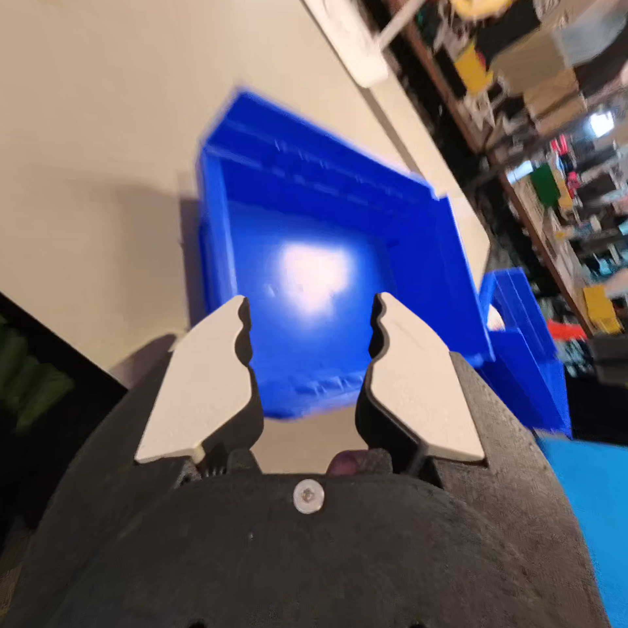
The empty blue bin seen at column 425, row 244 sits 36 centimeters from the camera.
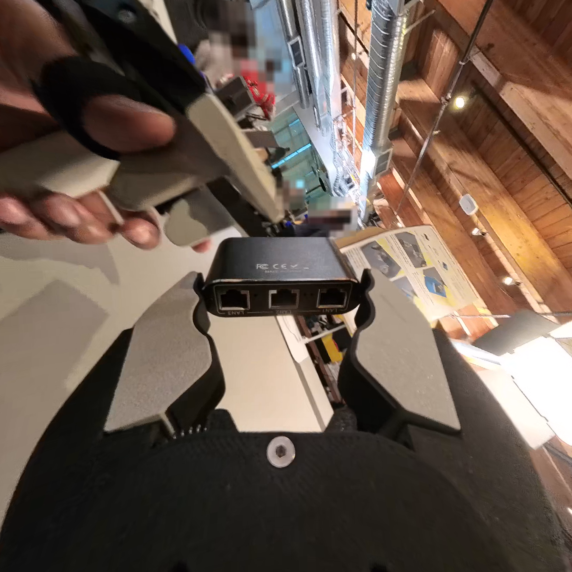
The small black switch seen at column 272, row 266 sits 11 centimeters from the camera.
